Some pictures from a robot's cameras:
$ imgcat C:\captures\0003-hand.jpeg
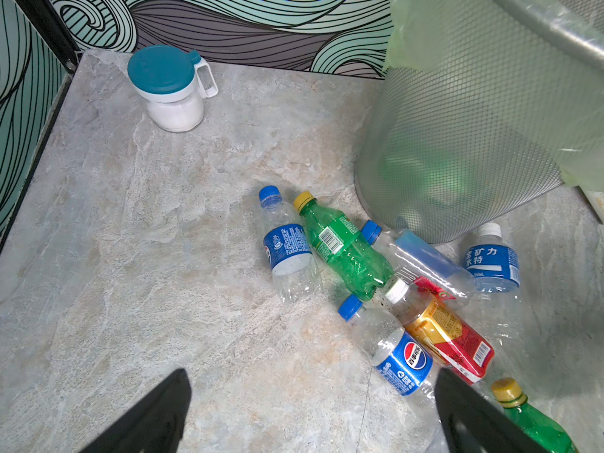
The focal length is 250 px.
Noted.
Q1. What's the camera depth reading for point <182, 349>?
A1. 0.305 m

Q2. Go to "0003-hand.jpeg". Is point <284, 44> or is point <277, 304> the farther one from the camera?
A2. point <284, 44>

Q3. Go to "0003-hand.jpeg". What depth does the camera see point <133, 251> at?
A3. 0.345 m

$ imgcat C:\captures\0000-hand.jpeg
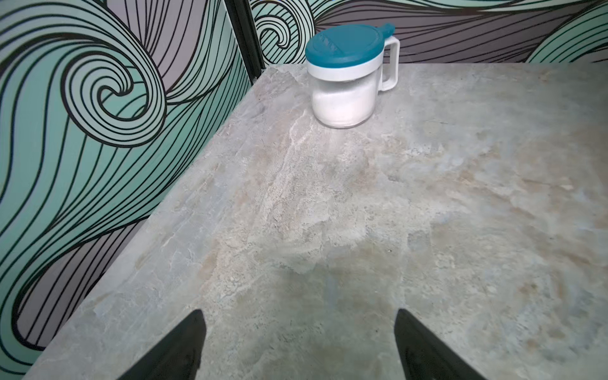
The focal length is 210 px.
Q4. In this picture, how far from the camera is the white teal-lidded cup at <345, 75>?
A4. 0.221 m

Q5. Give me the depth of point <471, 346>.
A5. 0.135 m

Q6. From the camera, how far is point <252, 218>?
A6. 0.219 m

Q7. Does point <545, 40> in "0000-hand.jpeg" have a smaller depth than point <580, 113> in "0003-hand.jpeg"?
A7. no

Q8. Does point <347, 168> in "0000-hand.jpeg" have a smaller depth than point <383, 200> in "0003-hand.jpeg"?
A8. yes

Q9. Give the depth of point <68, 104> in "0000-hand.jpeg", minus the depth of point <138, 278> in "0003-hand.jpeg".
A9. -0.126 m

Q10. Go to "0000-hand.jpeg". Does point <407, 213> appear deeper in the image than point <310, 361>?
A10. yes

